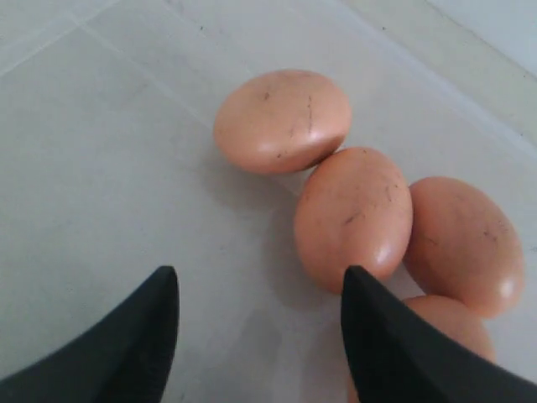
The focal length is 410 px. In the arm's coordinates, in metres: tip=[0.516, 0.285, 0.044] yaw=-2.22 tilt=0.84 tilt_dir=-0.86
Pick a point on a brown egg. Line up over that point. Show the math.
Brown egg: at (278, 125)
Going straight down, the gripper lands at: (235, 319)
Gap right in the image ≈ 0.005 m
Gap up in the image ≈ 0.064 m
Image right, in the arm's axes = (cos(yaw), sin(yaw)) = (cos(-2.22), sin(-2.22)) = (-0.605, -0.797)
Image up, in the arm's axes = (-sin(yaw), cos(yaw)) = (0.797, -0.605)
Move = gap right × image right + gap up × image up = 0.005 × (-0.605, -0.797) + 0.064 × (0.797, -0.605) = (0.048, -0.043) m
Goal = tip + move = (0.516, 0.285) + (0.048, -0.043) = (0.564, 0.242) m
Length of the move = √(0.048² + (-0.043)²) = 0.064 m
Lined up already (within 0.02 m)? 0.064 ≥ 0.02, so no
